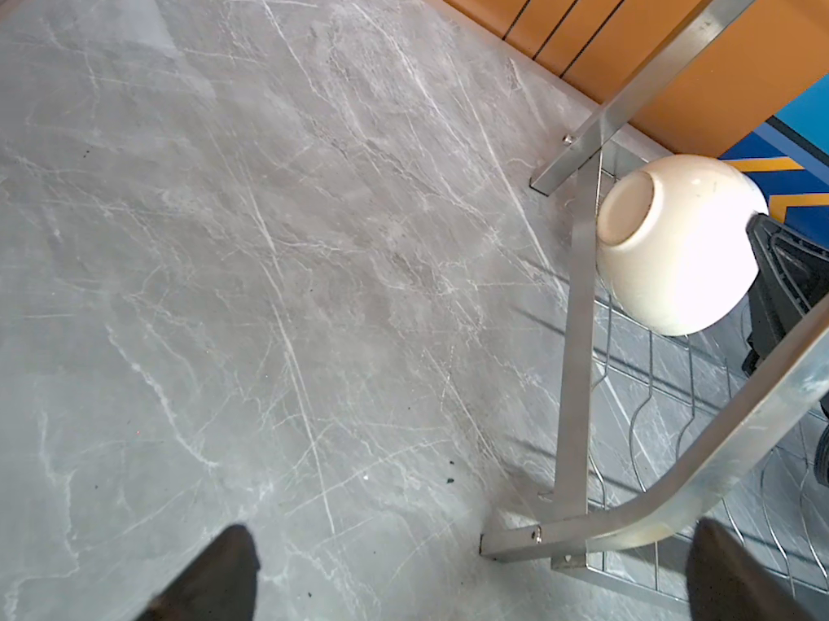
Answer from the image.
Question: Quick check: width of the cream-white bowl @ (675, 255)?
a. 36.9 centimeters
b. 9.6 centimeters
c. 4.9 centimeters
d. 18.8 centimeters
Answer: b. 9.6 centimeters

